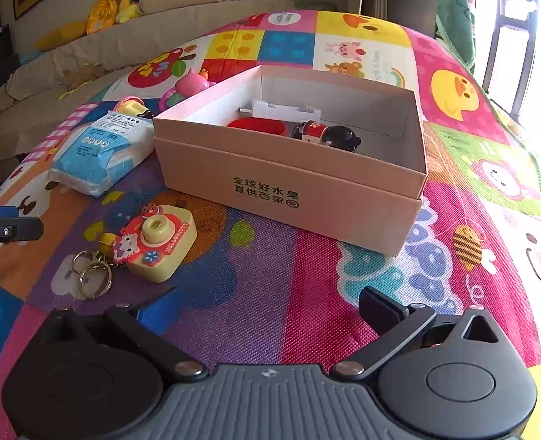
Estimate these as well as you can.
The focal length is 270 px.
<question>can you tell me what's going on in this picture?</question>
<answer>an open black gripper is over a colourful animal-print cloth with an open pink box holding a few small items, a blue and white pack, a red and yellow keychain and some little toys around it.</answer>
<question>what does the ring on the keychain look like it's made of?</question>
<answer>shiny metal</answer>
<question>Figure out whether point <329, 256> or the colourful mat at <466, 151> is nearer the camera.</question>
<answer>Point <329, 256> is closer to the camera.</answer>
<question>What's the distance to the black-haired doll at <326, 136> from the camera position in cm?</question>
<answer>Estimated at 25.4 cm.</answer>
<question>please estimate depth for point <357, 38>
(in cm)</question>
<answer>It's roughly 43.2 cm from the lens.</answer>
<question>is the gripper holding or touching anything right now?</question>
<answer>no, the gripper's jaws are open and empty.</answer>
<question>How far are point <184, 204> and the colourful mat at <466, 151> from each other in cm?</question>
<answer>The distance is about 39.4 cm.</answer>
